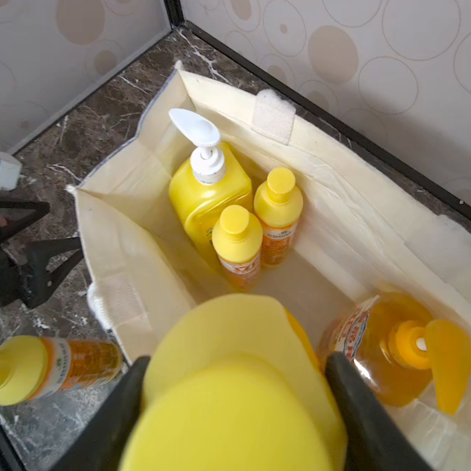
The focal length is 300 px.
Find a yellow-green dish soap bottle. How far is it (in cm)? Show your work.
Location: (210, 185)
Opposite edges: (171, 202), (237, 160)
Size in pixels = sqrt((237 - 171)^2 + (202 - 160)^2) = 78 px
Real size ≈ 8.9 cm
Distance = focal length * real size / size in pixels = 300 * 8.9 / 78 = 34.2 cm
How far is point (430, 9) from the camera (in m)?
0.397
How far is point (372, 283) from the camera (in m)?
0.384
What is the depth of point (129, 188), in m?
0.291
